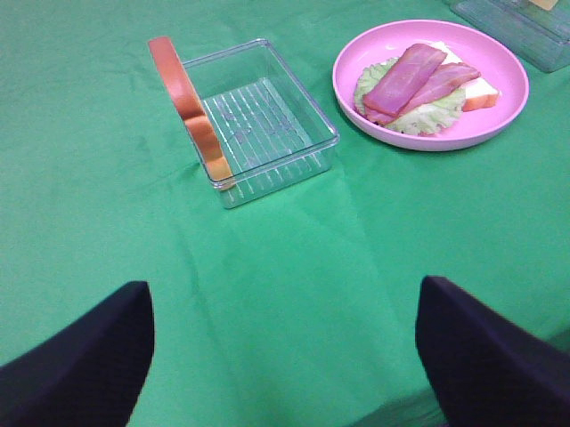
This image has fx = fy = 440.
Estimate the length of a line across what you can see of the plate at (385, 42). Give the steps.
Real span: about 20.8 cm
Opposite edges: (333, 85), (528, 85)
Span in the image = 528 - 333 = 195 px
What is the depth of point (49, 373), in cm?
7.5
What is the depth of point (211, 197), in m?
0.45
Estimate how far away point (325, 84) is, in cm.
54.3
